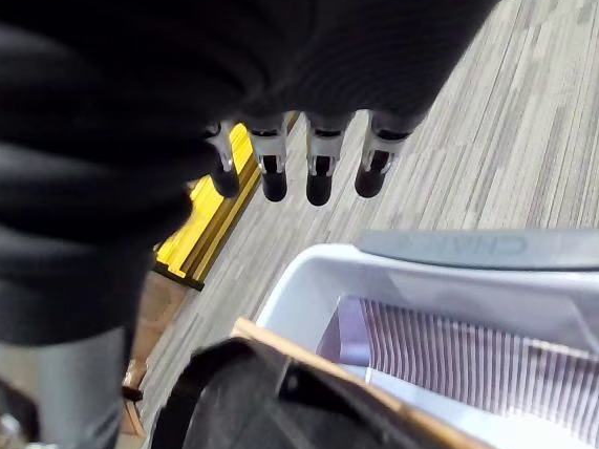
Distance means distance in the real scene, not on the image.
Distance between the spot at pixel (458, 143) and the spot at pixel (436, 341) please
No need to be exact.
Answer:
90 centimeters
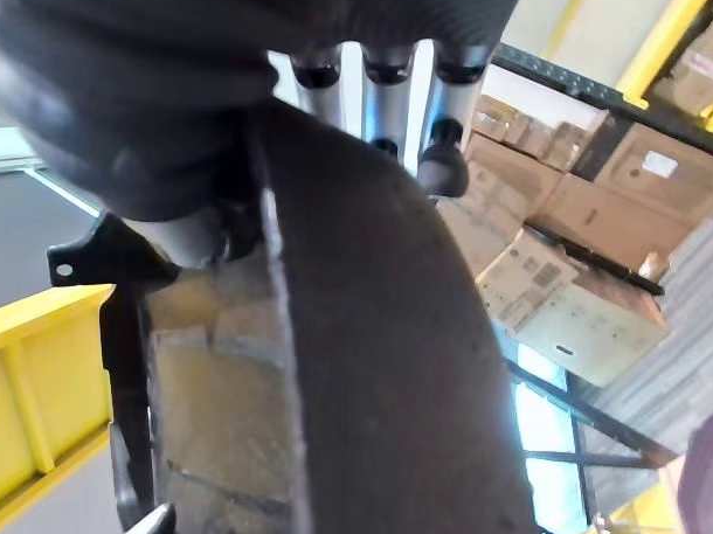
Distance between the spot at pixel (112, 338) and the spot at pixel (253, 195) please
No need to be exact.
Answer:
15 centimeters
